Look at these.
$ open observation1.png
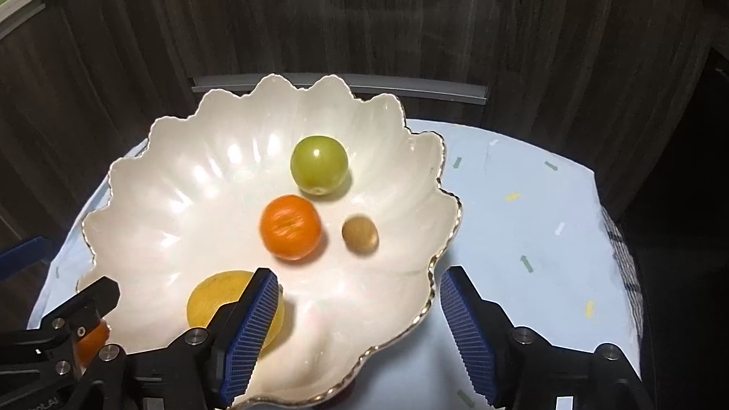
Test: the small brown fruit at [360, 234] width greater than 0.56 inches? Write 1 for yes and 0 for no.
1

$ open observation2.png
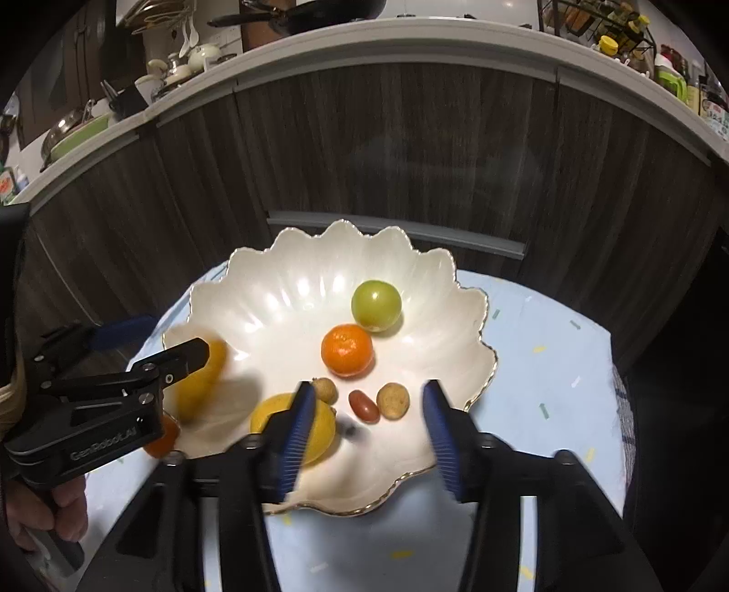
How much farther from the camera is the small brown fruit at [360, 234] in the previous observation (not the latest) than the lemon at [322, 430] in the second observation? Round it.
2 inches

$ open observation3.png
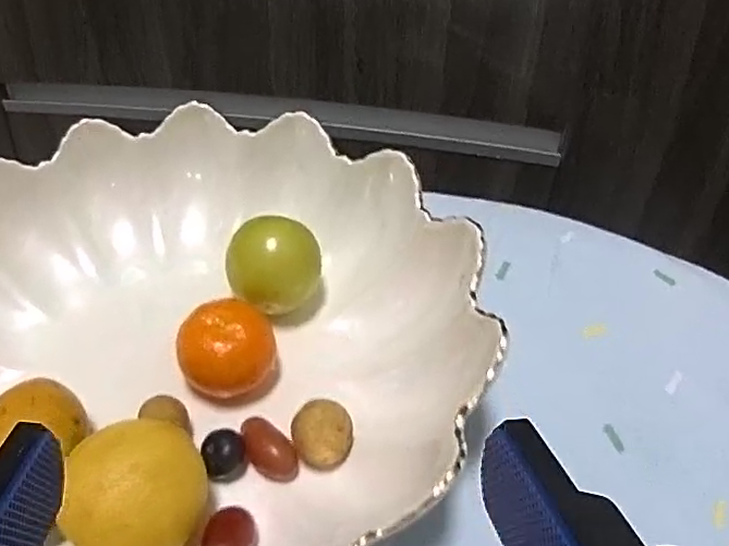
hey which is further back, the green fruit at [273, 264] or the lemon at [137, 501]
the green fruit

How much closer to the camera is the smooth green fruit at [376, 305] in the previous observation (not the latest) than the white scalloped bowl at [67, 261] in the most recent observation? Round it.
5 inches

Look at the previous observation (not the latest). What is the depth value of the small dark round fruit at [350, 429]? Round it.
approx. 8 inches

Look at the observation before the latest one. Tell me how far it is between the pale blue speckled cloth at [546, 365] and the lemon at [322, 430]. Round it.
approx. 9 inches

